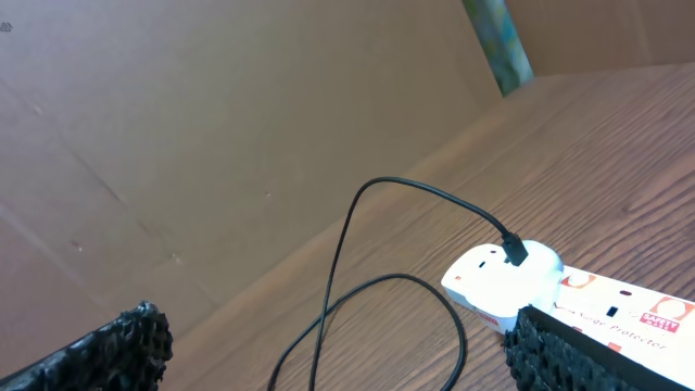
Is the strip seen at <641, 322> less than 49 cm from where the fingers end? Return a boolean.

True

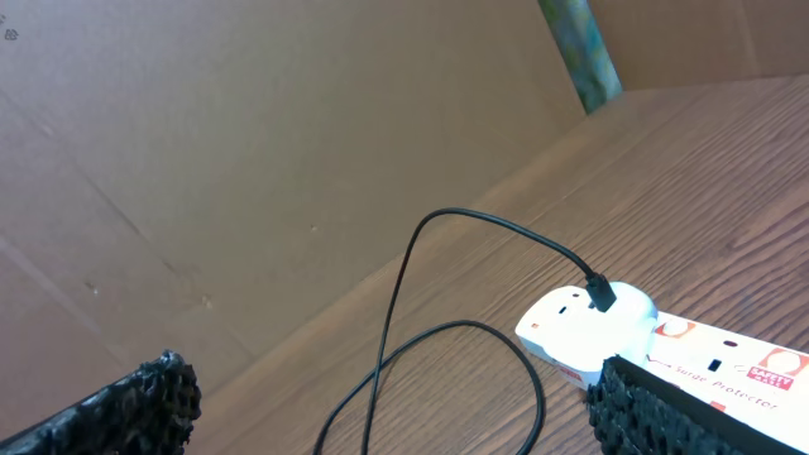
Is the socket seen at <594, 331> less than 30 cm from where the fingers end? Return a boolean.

True

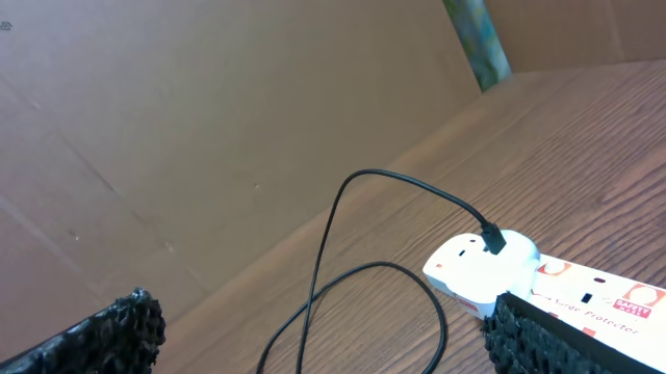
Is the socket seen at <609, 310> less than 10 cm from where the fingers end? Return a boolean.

False

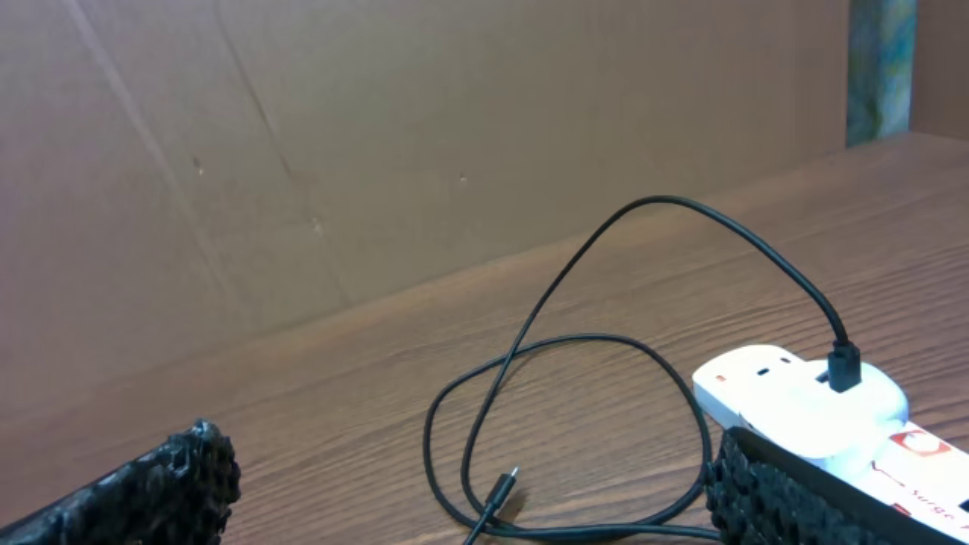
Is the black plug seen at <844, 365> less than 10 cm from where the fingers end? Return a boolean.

False

